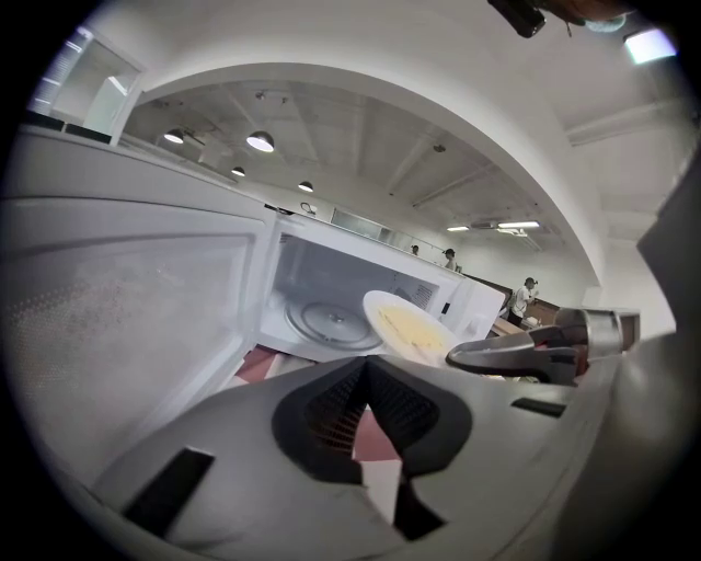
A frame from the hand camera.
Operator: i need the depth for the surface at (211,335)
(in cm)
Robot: I'd estimate 14.0 cm.
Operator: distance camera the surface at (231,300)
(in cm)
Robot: 17.1 cm or so.
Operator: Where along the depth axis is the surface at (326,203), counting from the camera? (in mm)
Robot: Maybe 4066 mm.
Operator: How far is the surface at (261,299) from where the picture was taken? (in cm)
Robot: It's 23.9 cm away.
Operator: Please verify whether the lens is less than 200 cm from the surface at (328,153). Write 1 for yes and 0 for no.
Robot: 0
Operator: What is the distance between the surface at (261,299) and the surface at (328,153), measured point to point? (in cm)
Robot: About 398.7 cm, straight-line.
